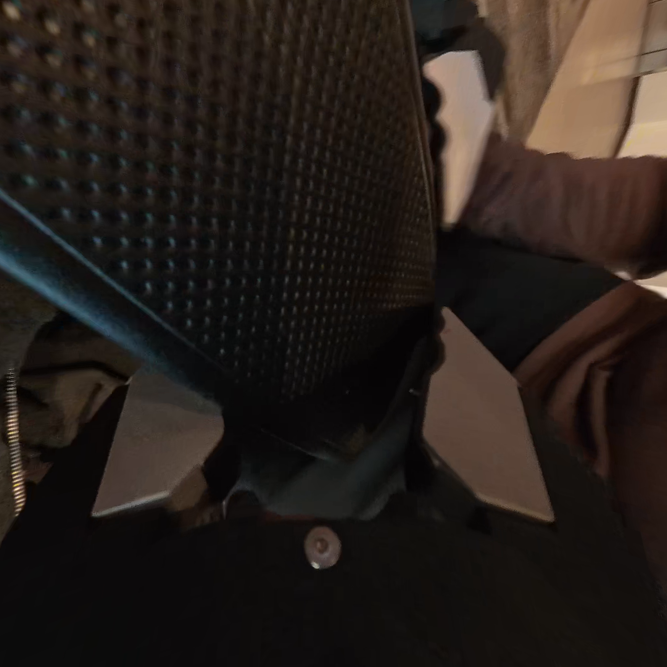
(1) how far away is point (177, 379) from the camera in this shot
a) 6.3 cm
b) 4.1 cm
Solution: a) 6.3 cm
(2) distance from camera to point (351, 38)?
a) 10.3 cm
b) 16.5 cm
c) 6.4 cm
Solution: c) 6.4 cm
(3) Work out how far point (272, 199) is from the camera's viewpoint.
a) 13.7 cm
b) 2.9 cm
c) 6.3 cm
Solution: c) 6.3 cm
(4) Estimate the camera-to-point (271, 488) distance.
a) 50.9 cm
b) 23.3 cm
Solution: b) 23.3 cm
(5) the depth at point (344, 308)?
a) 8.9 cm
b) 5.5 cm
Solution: a) 8.9 cm
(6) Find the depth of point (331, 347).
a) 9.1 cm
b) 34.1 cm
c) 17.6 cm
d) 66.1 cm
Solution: a) 9.1 cm
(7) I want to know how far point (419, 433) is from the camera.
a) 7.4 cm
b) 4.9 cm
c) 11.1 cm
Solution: a) 7.4 cm
